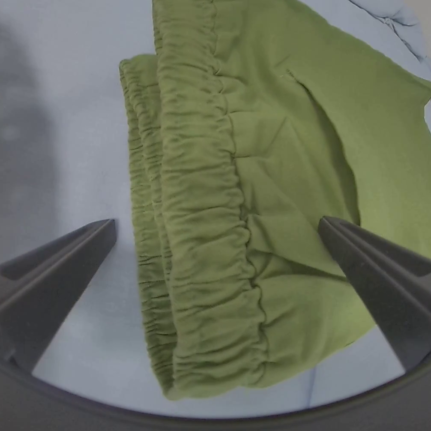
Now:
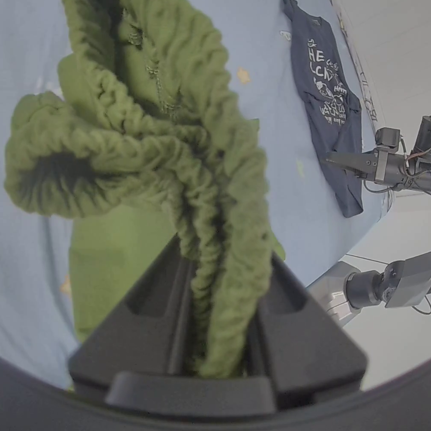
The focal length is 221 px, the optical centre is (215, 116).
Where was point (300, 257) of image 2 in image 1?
out of view
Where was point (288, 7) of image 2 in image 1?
out of view
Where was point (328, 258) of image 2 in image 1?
out of view
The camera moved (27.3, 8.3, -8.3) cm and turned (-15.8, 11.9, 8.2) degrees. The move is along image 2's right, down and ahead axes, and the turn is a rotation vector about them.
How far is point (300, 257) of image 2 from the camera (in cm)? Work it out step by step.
Match in image 1: out of view, so can't triangulate
Estimated depth: about 39.0 cm
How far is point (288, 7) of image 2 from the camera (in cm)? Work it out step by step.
Match in image 1: out of view, so can't triangulate
Estimated depth: about 60.7 cm
